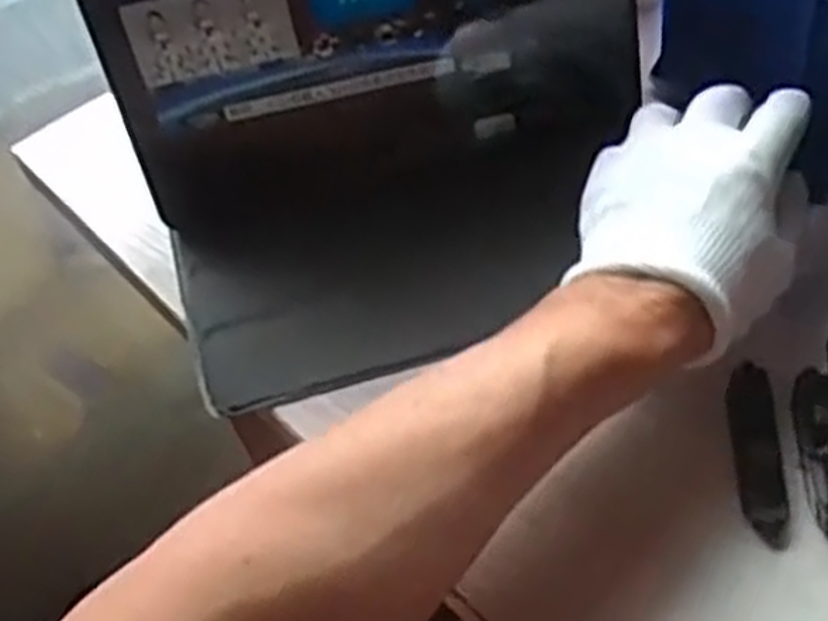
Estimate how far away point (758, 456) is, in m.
0.451
